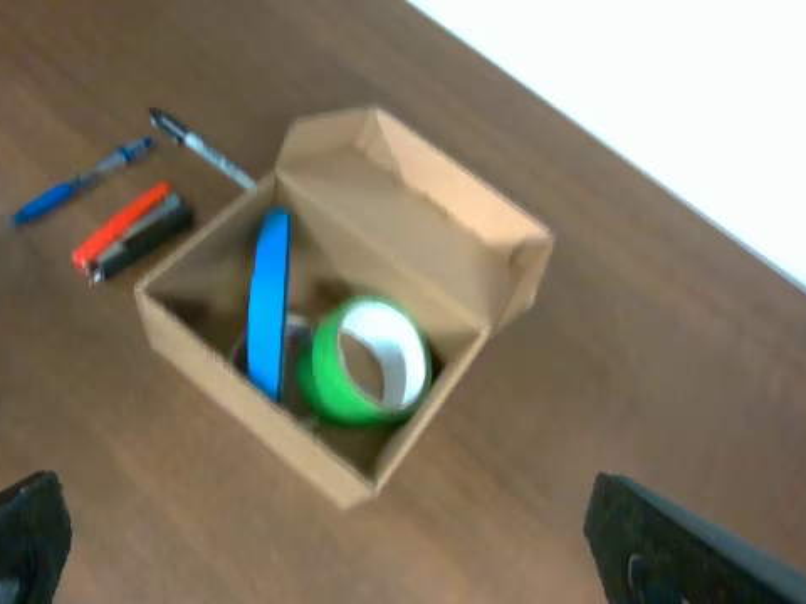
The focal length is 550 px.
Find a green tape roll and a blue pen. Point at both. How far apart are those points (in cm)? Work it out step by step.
Green tape roll: pixel (368, 319), depth ≈ 41.9 cm
Blue pen: pixel (59, 193), depth ≈ 46.2 cm
Offset in the image plane ≈ 28.1 cm
Depth offset = 46.2 − 41.9 = 4.3 cm
Total distance = √(offset in the image plane² + depth offset²) = √(28.1² + 4.3²) = 28.4 cm
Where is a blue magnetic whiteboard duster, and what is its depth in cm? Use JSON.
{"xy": [267, 292], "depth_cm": 37.0}
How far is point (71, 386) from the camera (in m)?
0.40
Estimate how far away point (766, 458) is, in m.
0.48
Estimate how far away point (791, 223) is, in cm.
55.2
